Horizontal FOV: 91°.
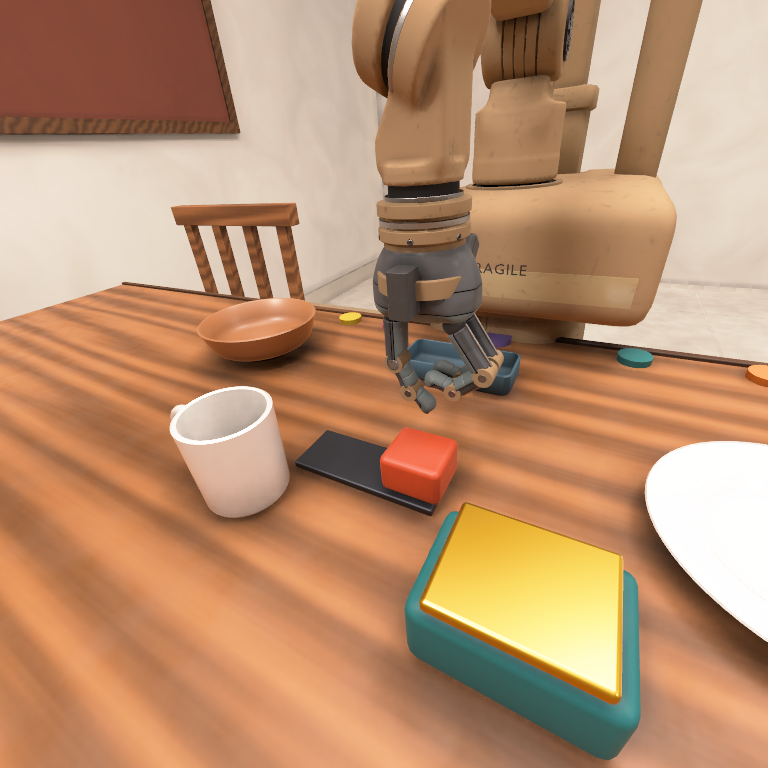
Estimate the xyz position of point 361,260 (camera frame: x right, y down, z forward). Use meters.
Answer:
(-0.206, -1.131, 3.468)

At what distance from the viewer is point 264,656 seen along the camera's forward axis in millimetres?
209

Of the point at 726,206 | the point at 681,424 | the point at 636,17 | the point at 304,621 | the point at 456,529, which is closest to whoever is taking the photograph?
the point at 456,529

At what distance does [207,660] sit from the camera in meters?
0.209

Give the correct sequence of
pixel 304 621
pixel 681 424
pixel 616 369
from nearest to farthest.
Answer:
pixel 304 621 < pixel 681 424 < pixel 616 369

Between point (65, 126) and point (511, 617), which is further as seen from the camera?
point (65, 126)

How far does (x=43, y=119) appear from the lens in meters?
1.382

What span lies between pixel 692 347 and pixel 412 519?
237.9 cm

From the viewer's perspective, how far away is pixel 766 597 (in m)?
0.211

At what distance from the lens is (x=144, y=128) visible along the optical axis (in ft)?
5.495

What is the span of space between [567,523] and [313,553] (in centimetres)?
17.9

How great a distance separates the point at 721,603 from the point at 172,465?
403mm

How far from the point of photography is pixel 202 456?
0.834 ft

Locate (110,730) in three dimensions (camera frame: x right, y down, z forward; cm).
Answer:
(-13.5, 17.0, 18.6)

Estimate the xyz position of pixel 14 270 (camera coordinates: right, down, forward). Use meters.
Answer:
(-1.387, -0.426, 1.420)

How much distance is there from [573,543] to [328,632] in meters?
0.144

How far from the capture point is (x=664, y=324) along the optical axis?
226.4cm

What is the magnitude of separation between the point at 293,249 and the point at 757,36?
3.035 meters

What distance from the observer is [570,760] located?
16.5 centimetres

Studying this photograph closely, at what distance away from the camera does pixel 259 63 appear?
2159 millimetres

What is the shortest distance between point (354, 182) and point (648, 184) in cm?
314.0

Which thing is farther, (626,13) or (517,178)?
(626,13)

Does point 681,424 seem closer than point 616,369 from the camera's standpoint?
Yes
